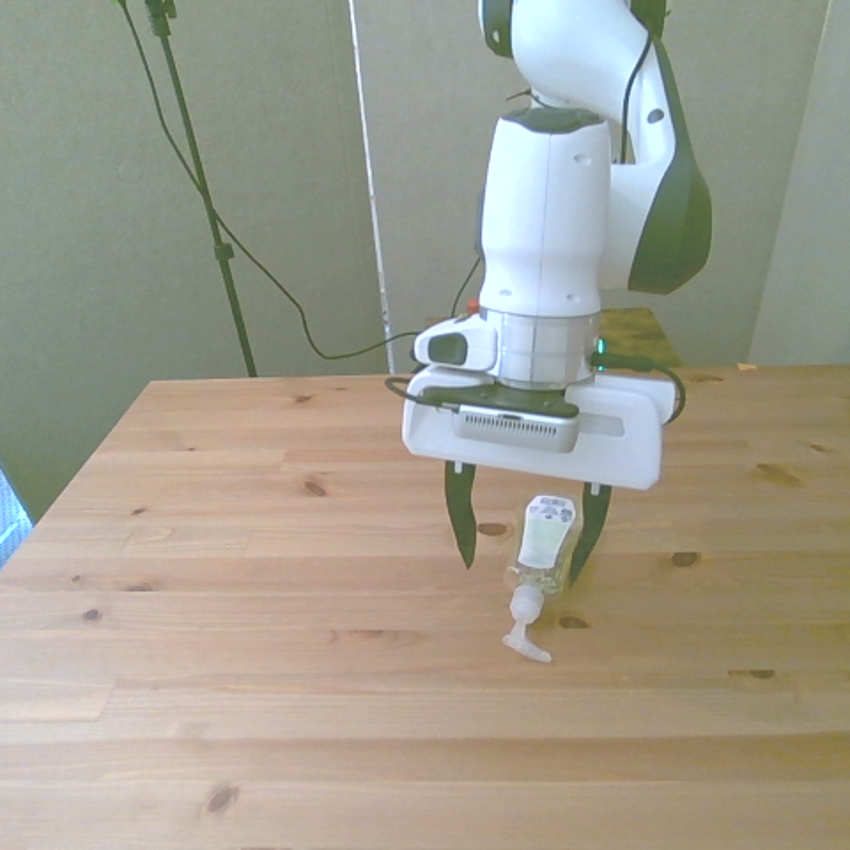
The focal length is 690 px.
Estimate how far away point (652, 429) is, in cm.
48.9
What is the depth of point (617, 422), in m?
0.497
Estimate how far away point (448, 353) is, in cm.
50.3
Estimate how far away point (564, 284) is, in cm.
46.0
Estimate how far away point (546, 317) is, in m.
0.468
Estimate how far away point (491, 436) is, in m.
0.529
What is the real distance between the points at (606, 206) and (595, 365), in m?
0.110
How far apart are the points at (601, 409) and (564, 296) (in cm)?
8.8
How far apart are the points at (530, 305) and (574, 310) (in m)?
0.031
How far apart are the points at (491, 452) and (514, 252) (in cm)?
15.6
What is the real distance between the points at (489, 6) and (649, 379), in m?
0.520
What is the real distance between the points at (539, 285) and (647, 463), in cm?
14.9
